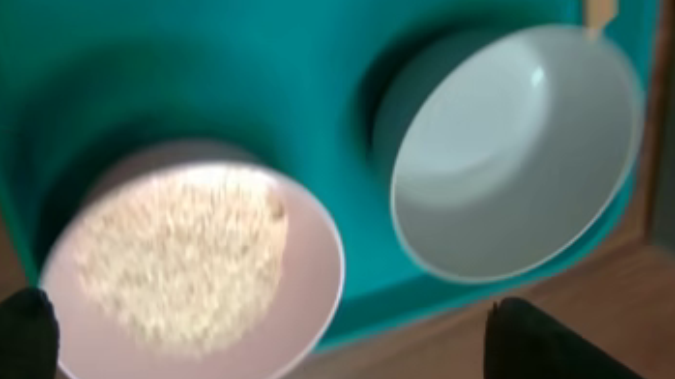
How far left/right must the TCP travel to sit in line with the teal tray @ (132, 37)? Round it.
left 6 centimeters
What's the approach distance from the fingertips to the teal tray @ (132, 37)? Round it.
around 16 centimeters
